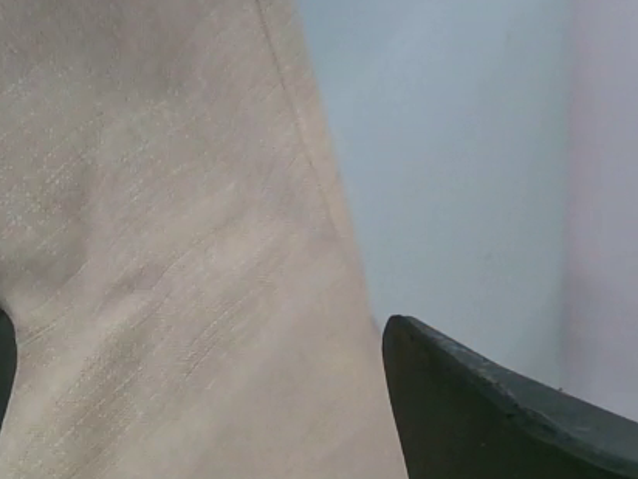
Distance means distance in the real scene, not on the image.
What distance is there between the spot at pixel <358, 206> and the spot at pixel <203, 388>?
They're about 8.7 cm apart.

Does the spot at pixel <358, 206> lie beyond 20 cm of the camera? (yes/no)
Yes.

For the log: distance between the spot at pixel <417, 346> and the spot at pixel <346, 281>?
Straight line: 12.7 cm.

I need to know if the spot at pixel <356, 65> is closer than 40 cm to the camera. (yes/no)
Yes.

Relative to the spot at pixel <346, 281>, how far back does the spot at pixel <505, 148> sit?
It's 8.2 cm deeper.

